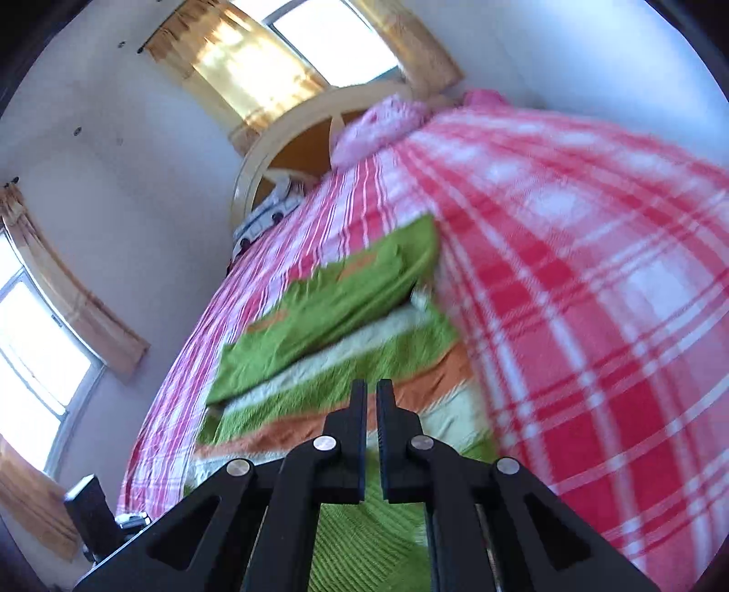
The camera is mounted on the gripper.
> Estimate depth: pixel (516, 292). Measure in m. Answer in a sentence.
From the viewpoint of this photo, pixel (516, 292) is 0.191 metres away.
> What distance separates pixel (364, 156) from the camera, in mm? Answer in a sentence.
The distance between the lens and pixel (364, 156) is 1197 millimetres.
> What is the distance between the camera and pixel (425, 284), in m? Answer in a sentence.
Pixel (425, 284) lies at roughly 0.252 metres from the camera.
